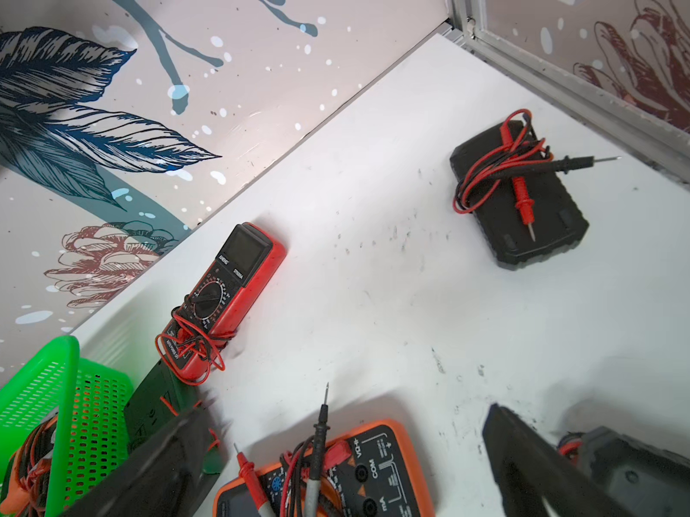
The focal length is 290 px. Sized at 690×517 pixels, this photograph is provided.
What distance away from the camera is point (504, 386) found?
0.221 metres

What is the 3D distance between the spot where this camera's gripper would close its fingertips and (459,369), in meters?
0.176

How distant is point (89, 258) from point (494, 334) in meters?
0.678

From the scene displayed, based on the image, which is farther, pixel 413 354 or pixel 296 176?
pixel 296 176

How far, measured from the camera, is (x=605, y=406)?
19.2 cm

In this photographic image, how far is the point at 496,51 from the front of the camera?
42.0 cm

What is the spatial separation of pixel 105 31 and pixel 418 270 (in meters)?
0.463

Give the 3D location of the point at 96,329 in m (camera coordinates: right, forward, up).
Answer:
(-0.464, 0.539, -0.124)

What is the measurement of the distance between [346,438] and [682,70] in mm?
401

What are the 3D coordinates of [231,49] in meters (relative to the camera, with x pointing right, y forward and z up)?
(-0.160, 0.406, 0.276)

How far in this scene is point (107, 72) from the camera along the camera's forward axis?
37.9cm

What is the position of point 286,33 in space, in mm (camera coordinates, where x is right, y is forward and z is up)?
(-85, 415, 302)

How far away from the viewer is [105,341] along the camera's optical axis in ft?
1.662

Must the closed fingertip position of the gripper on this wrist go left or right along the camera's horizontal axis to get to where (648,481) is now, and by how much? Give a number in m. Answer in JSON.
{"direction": "right", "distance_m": 0.143}

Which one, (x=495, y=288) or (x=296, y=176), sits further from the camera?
(x=296, y=176)

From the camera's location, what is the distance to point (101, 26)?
348 millimetres

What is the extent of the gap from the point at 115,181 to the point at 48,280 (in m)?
0.254

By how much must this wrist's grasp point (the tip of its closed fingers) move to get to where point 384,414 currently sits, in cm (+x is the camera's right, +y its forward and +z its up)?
(3.5, 15.7, -7.6)

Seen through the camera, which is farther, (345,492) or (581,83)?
(581,83)

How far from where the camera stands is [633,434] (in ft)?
0.596

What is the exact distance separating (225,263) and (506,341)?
327mm

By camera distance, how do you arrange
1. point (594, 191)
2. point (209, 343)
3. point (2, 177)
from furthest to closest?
point (2, 177) → point (209, 343) → point (594, 191)

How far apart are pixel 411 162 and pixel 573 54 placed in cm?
21.5

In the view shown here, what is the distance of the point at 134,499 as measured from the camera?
2.66 inches

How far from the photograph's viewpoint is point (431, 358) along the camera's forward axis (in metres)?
0.253

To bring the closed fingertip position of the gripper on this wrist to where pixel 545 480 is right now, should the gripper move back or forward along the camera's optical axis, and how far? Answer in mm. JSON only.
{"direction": "back", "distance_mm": 29}

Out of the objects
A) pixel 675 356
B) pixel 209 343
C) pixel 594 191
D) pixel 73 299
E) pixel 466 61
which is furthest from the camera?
pixel 73 299
